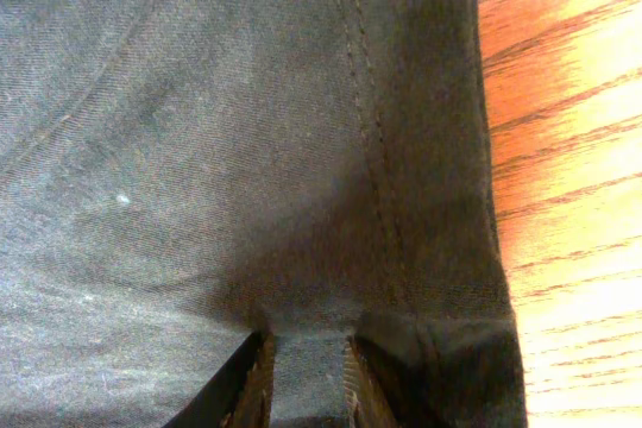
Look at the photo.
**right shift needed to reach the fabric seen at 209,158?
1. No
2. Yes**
1.

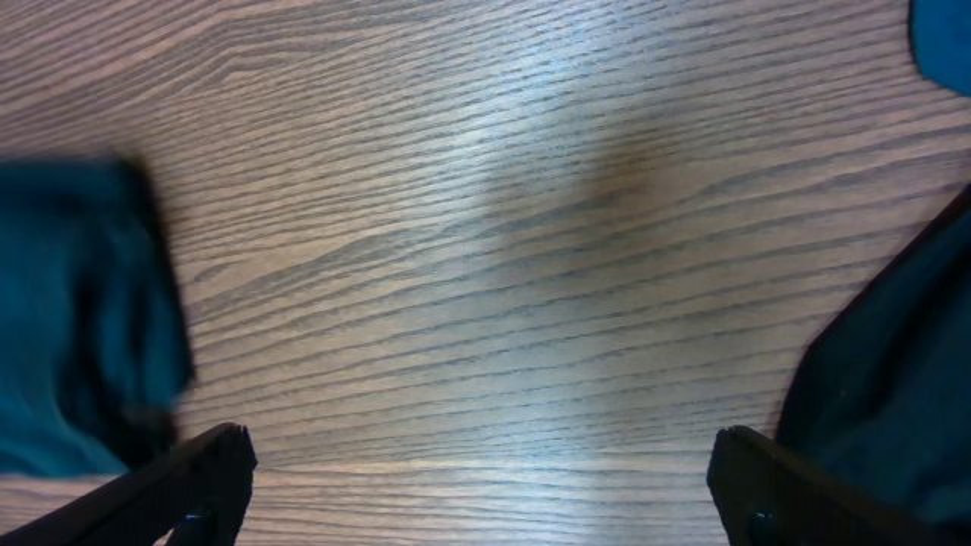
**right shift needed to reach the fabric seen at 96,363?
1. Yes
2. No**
2.

